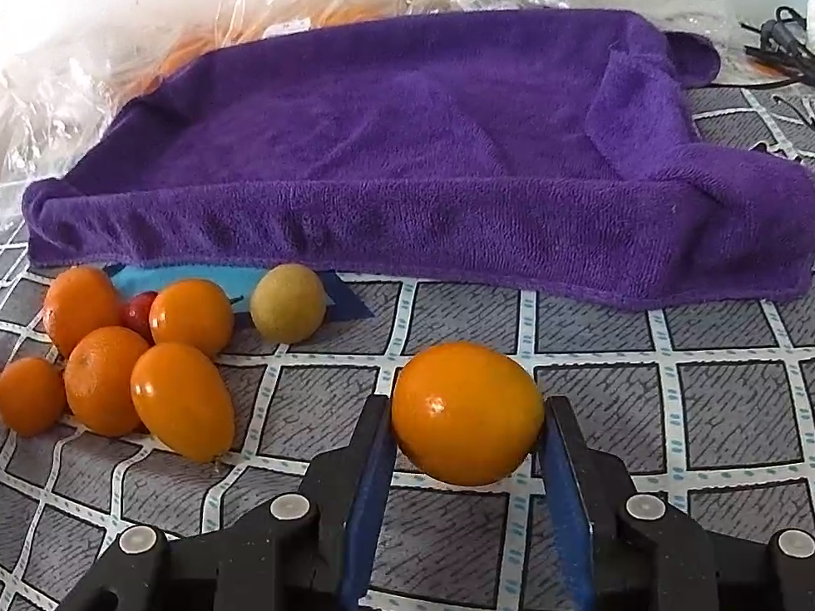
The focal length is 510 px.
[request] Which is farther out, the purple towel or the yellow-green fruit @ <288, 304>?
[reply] The purple towel.
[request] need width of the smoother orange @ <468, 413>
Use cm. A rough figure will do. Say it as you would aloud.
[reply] Three centimetres.
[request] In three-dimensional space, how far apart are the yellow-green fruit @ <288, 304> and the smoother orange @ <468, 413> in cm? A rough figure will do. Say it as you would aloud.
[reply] Nine centimetres.
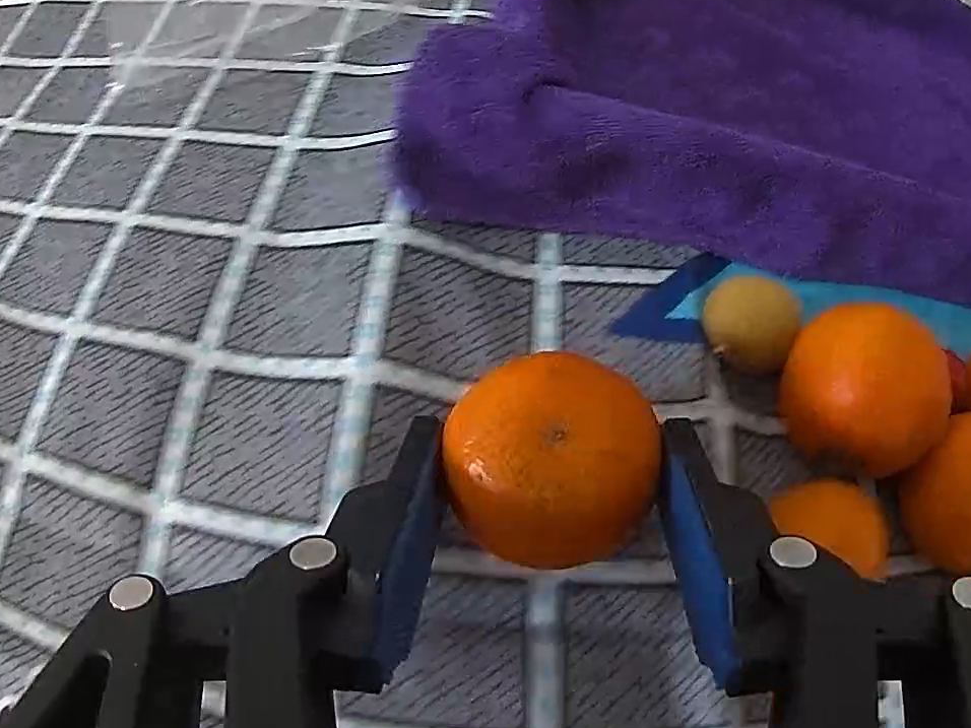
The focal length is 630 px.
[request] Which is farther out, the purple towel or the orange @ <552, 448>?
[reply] The purple towel.
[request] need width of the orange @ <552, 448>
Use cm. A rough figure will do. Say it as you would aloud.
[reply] Four centimetres.
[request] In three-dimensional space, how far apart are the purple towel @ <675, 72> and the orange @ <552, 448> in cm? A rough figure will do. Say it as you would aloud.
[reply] Seventeen centimetres.
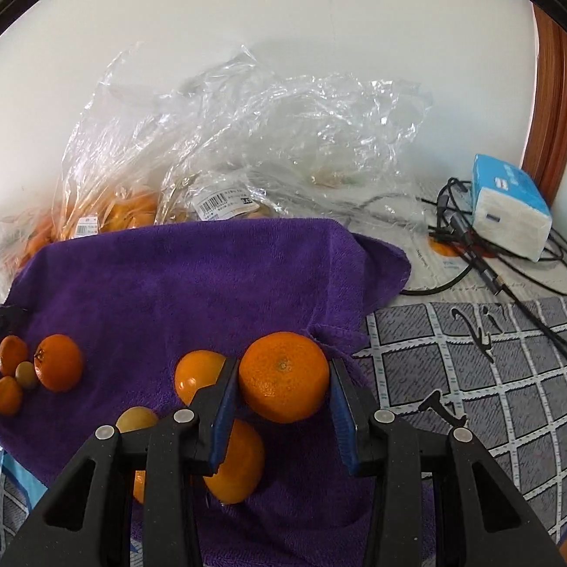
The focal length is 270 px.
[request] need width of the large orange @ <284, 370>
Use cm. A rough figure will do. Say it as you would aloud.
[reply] Four centimetres.
